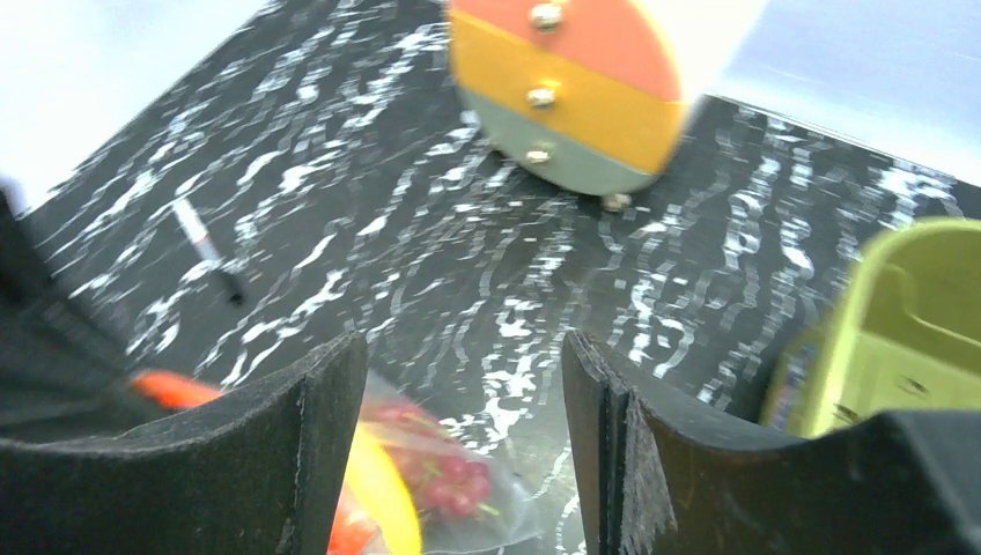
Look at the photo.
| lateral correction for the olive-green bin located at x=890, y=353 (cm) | right by 35 |
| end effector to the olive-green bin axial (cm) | 14 |
